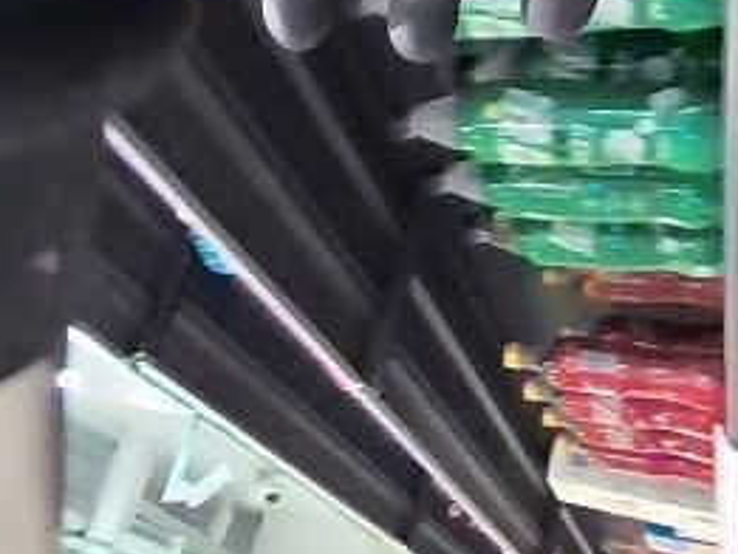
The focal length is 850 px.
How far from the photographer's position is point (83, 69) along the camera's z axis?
7.1 centimetres

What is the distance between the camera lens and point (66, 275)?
91 millimetres

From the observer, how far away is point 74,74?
7.1cm

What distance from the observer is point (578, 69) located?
0.703 metres

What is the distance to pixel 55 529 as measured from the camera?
0.374ft
